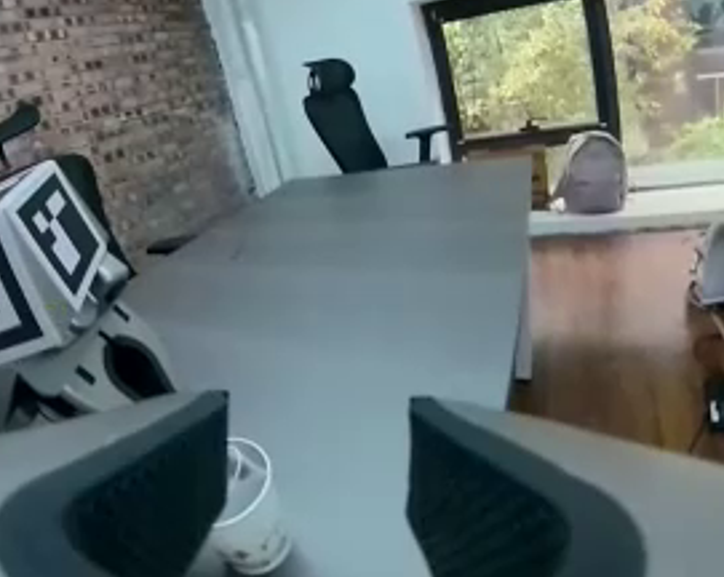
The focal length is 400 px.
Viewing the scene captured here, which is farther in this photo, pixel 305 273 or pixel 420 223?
pixel 420 223

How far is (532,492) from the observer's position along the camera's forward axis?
0.079 meters

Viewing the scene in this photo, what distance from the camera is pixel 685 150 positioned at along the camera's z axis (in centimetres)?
169.1

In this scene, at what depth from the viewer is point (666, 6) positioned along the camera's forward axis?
1351mm

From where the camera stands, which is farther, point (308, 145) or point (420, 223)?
point (308, 145)

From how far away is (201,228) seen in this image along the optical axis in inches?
83.82

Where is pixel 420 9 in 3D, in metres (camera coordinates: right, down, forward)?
(0.325, -1.374, 1.712)

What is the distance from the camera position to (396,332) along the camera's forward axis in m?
0.501

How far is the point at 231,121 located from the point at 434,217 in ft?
6.369

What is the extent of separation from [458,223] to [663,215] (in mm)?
1535

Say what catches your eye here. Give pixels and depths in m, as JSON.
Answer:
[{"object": "cup", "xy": [249, 524], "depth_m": 0.239}]

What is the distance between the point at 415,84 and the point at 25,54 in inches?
71.55

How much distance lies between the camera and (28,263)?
0.479ft

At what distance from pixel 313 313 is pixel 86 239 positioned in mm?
386

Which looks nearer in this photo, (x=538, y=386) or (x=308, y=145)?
(x=538, y=386)

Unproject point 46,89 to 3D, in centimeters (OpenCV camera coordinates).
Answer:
(-132.5, -78.0, 126.2)

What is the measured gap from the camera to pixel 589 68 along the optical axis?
166.3 centimetres

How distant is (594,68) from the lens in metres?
1.639
